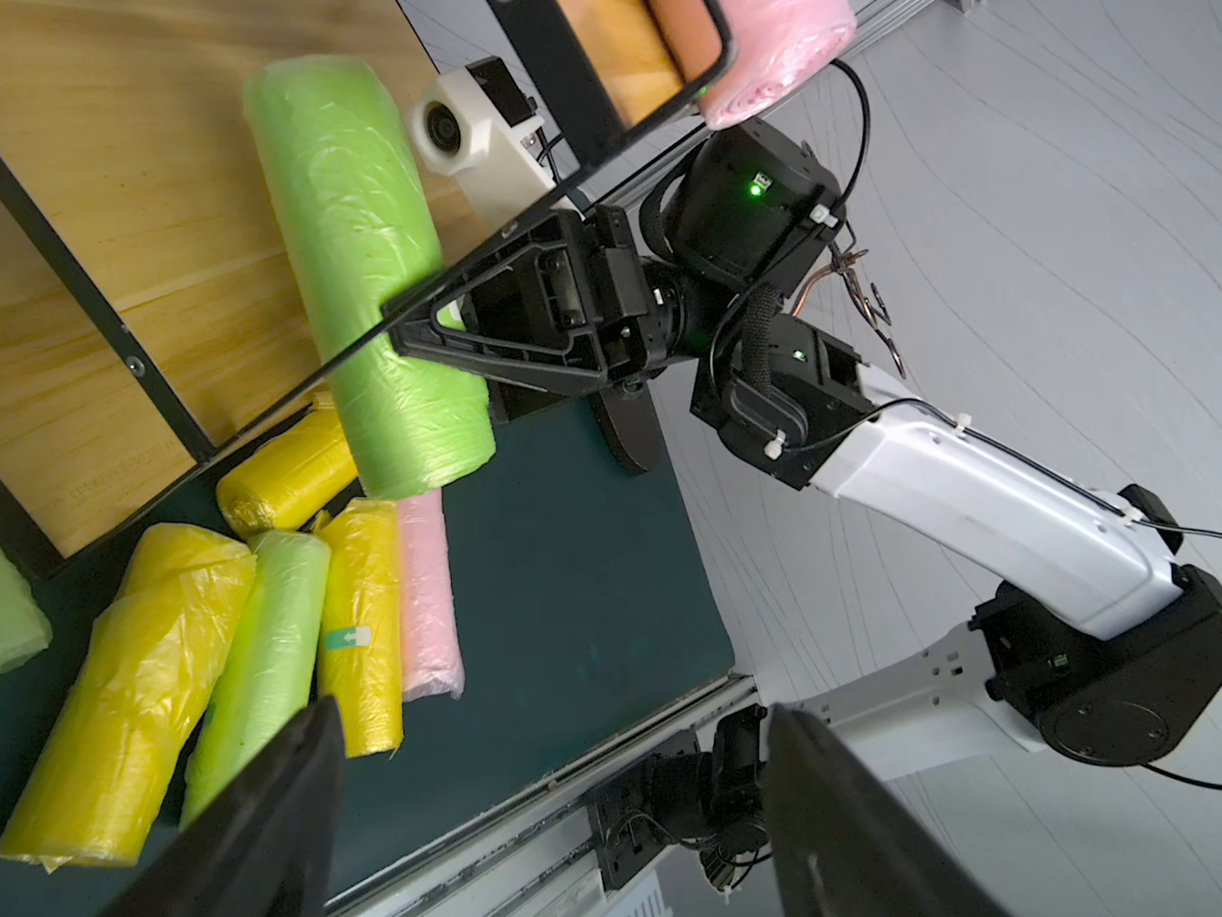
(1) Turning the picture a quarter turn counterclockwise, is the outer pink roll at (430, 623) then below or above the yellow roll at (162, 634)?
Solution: above
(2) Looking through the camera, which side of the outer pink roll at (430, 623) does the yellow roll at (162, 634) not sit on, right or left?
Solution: right
